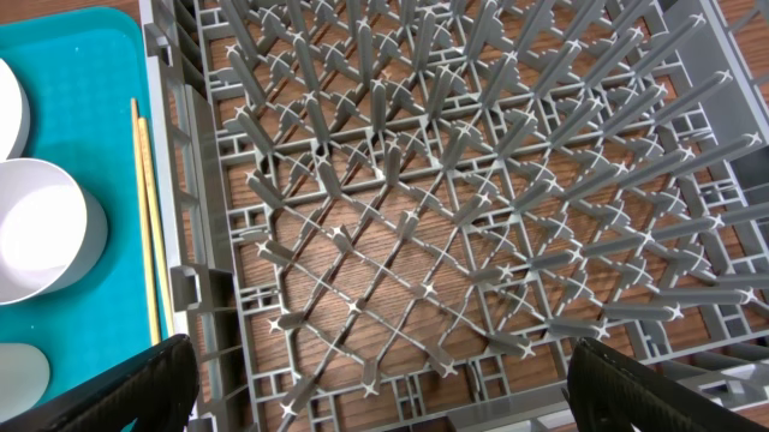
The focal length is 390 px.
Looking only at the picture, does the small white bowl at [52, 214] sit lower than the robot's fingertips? no
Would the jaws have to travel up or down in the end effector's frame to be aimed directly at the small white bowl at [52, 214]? down
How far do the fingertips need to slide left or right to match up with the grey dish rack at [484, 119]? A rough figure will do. right by 10cm
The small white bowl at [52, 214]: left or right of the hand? left
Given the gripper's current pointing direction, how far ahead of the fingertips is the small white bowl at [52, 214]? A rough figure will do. 25cm
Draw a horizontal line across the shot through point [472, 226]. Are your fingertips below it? yes
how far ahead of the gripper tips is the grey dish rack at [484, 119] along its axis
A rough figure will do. 31cm
